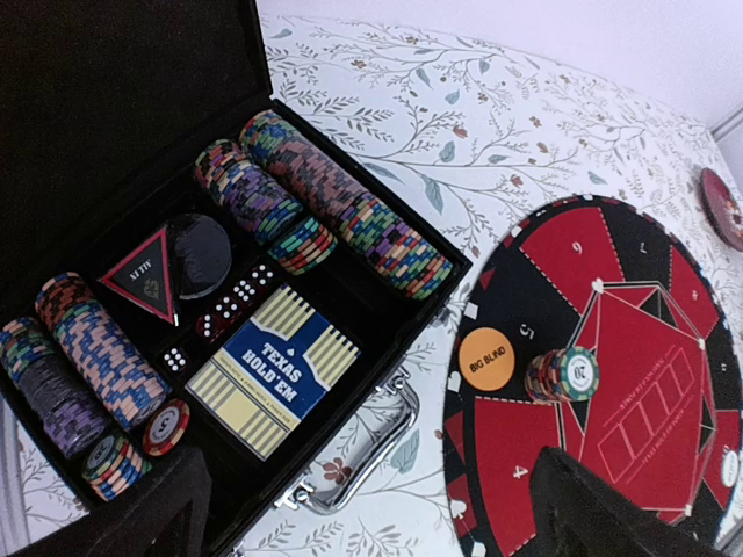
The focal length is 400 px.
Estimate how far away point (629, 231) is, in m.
0.389
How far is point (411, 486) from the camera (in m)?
0.246
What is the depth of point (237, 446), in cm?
20.8
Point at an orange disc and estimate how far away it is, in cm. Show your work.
Pixel: (485, 351)
Endpoints: (487, 327), (487, 390)
Size in the image = 390 - 327 = 63 px
True size ≈ 4.8 cm
Distance from the camera = focal length × true size / size in the image = 400 × 4.8 / 63 = 30.5 cm
